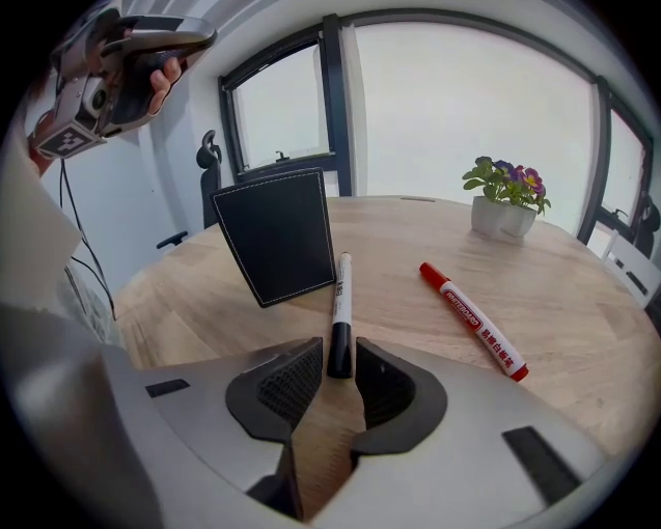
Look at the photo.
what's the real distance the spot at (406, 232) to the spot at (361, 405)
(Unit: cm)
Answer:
roughly 26.1 centimetres
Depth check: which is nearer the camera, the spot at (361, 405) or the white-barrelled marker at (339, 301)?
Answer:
the spot at (361, 405)
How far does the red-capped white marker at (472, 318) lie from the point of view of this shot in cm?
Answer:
roughly 9.7 centimetres
